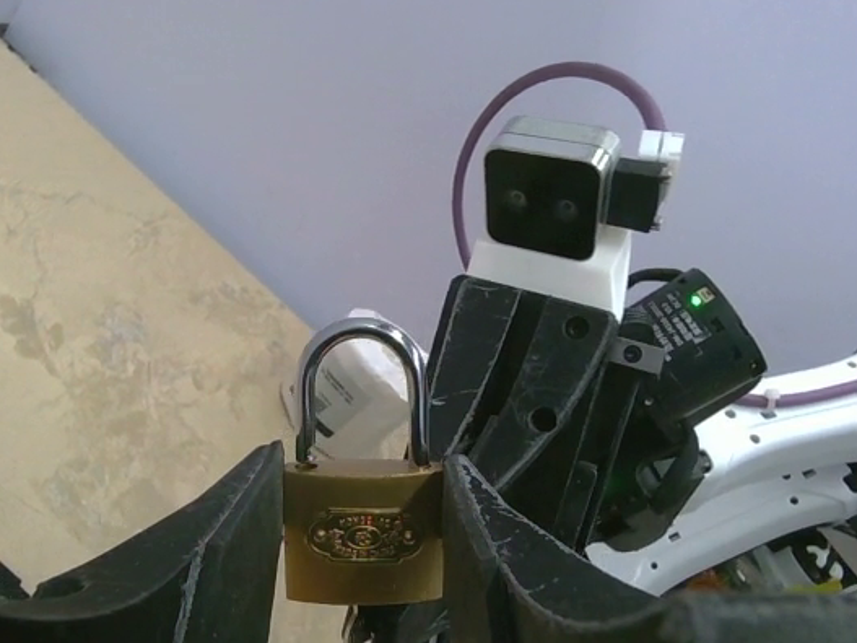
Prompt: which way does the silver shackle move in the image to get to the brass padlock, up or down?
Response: down

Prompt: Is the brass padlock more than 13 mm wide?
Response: yes

